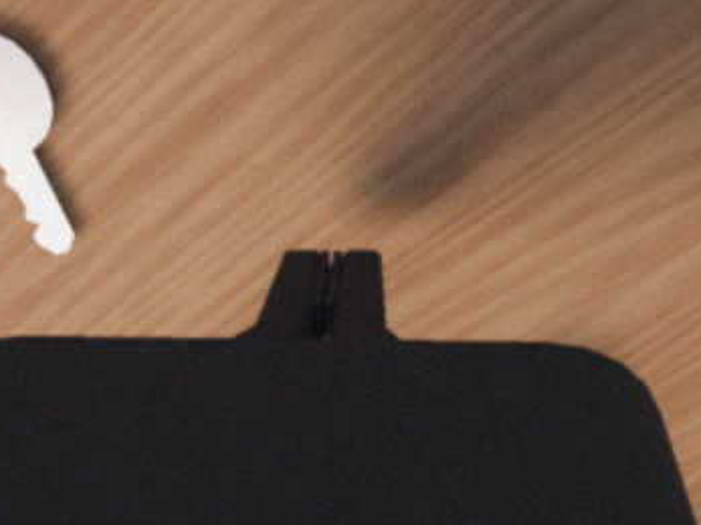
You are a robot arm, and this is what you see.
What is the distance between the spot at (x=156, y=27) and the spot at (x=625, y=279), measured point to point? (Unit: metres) 0.109 metres
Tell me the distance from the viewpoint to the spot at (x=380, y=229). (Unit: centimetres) Around 18.1 centimetres.
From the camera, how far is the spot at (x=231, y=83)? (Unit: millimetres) Maybe 166 millimetres.
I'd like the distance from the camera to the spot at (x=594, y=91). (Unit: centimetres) It's roughly 16.1 centimetres from the lens.
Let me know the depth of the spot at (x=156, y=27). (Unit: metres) Around 0.161 metres.
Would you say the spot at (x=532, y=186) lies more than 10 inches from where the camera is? no
